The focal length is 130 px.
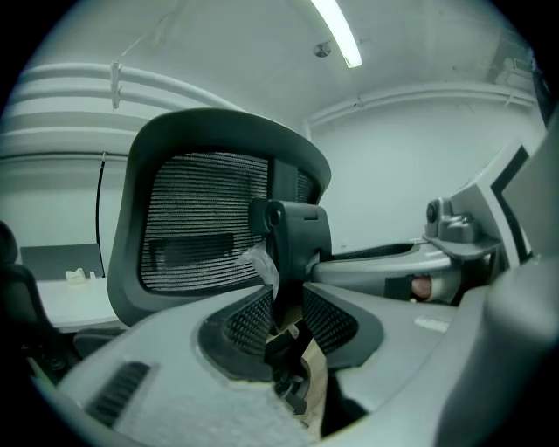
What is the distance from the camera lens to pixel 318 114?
5.761 ft

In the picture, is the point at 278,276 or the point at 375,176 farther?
the point at 375,176

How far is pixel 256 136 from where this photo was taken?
4.30 inches

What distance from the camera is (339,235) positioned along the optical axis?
1993mm

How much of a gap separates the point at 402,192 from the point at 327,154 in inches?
51.63

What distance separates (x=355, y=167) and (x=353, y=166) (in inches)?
1.25

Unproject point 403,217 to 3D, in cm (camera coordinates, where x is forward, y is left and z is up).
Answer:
(140.1, -163.7, 6.4)

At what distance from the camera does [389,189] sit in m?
1.505

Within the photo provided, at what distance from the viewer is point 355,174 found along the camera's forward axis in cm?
179.4

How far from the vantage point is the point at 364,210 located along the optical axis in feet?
5.705

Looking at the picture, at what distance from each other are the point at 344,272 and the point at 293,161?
0.380 feet

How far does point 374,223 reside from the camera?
1655 mm

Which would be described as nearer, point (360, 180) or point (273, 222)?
point (273, 222)

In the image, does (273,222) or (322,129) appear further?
(322,129)

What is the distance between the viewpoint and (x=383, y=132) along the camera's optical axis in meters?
1.442

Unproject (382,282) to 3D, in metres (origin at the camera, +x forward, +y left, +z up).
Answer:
(0.069, -0.065, -0.039)

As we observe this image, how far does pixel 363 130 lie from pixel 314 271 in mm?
2484

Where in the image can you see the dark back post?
(293, 231)
